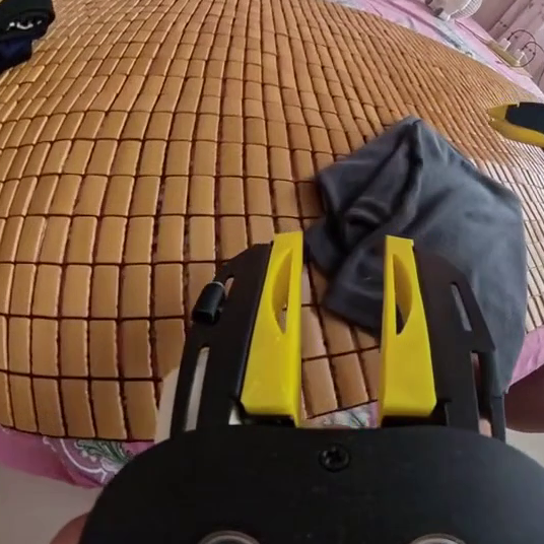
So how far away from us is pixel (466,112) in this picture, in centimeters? 47.4 centimeters.
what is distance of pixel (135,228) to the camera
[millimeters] 242 millimeters.
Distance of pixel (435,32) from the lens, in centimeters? 69.9 centimeters.
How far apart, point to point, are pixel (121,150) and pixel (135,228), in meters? 0.094 meters.
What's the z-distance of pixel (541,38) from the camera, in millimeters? 935 millimeters.
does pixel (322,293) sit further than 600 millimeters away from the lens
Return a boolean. False
